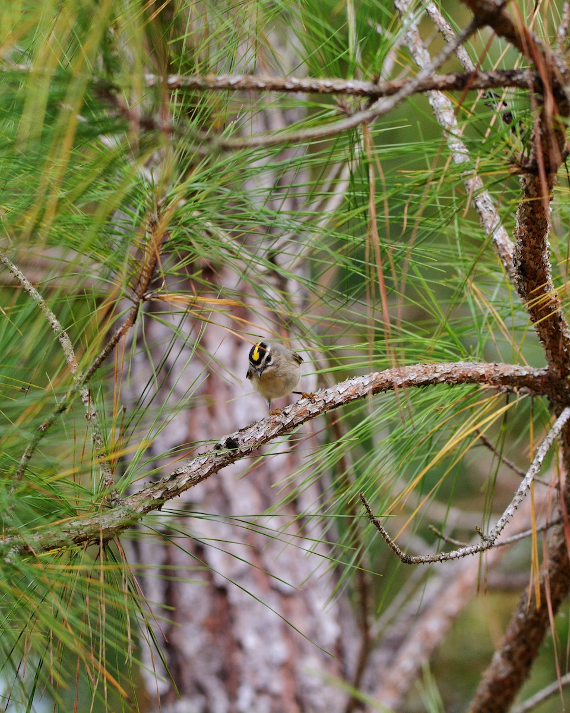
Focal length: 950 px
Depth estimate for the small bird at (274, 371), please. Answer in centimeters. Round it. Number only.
94

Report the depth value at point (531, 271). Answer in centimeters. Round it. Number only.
59

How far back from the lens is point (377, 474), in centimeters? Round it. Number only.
67

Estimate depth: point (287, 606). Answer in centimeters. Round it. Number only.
107

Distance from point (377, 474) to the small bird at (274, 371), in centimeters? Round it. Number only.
29

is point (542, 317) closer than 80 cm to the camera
yep

